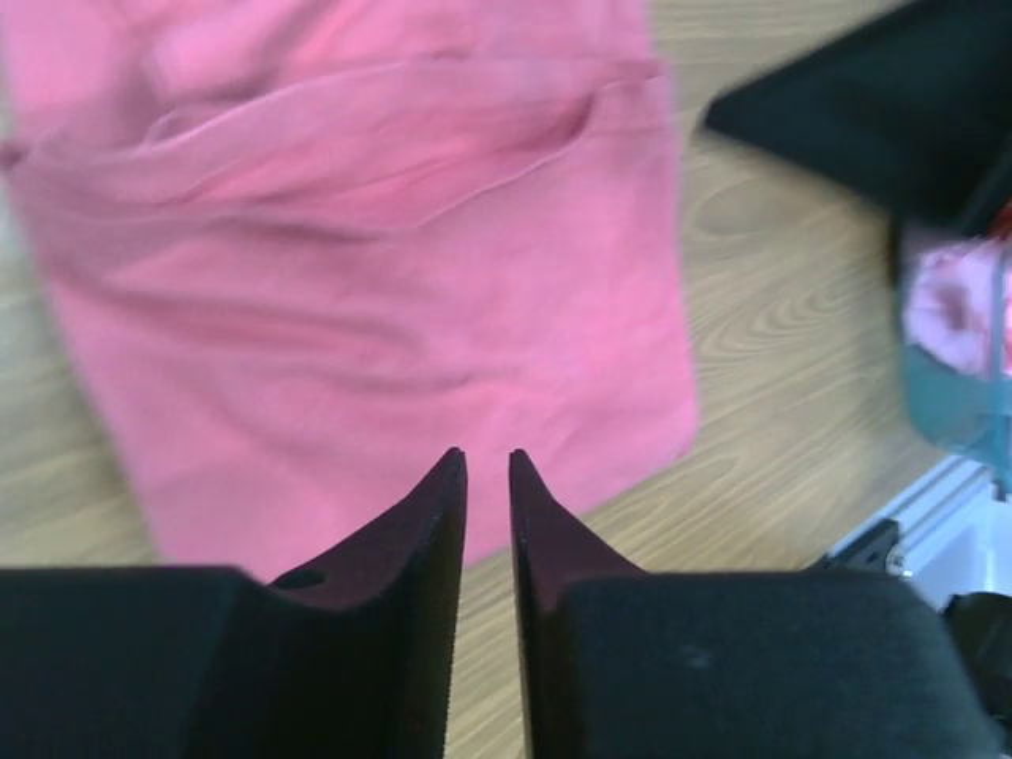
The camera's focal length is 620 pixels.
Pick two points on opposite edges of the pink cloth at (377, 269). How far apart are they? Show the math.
Real size: about 26.6 cm
Edges: (49, 295), (674, 247)
Size in the image = sqrt((674 - 49)^2 + (295 - 247)^2) = 627 px
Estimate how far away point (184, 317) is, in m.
0.197
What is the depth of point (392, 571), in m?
0.077
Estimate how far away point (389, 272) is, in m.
0.234
